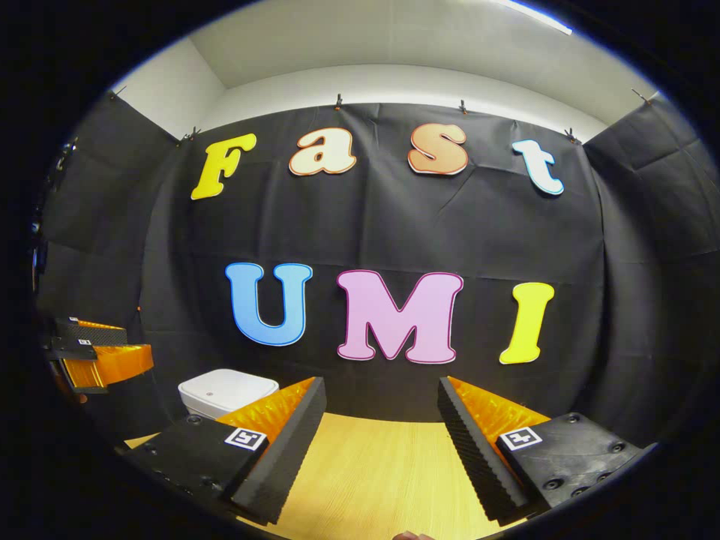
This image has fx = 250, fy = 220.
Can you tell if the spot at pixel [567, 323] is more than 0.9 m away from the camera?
Nope.
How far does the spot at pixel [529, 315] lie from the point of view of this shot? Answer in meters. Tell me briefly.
Approximately 0.574 m.
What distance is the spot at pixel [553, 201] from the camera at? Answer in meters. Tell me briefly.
Approximately 0.563 m.
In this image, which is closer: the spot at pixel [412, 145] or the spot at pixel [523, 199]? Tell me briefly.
The spot at pixel [523, 199] is closest.
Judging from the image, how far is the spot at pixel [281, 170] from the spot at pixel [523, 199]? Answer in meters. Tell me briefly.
Somewhere around 0.820 m.
